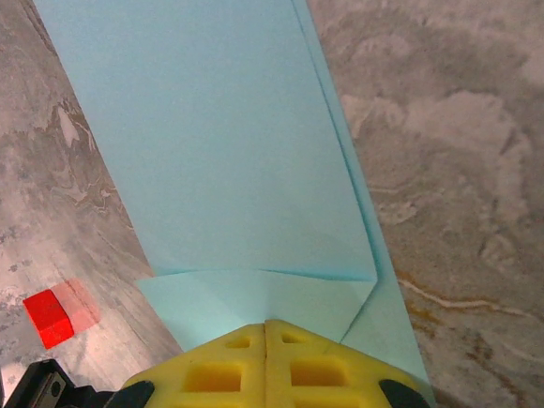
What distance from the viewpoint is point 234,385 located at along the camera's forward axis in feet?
0.24

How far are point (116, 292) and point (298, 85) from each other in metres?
0.18

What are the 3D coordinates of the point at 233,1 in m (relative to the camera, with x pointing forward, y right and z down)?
(0.065, -0.007, -0.037)

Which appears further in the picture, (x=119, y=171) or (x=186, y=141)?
(x=119, y=171)

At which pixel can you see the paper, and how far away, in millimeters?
(215,137), 83 millimeters

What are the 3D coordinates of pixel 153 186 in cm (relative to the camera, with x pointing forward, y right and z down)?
(11.6, -3.8, -0.6)

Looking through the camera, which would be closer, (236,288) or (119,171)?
(236,288)

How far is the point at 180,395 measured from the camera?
0.198 feet

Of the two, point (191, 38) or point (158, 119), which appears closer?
point (191, 38)

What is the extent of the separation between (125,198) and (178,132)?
0.06m

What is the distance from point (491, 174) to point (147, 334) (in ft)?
0.58

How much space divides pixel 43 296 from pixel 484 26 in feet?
1.56

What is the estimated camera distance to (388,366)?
6.8 cm

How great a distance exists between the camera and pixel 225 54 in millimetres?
72

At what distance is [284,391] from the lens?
6.1 cm

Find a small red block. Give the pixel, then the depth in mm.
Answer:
[49, 317], 382 mm

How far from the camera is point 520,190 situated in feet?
0.14

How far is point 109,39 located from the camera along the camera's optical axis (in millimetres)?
104

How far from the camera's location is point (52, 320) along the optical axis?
0.38 meters
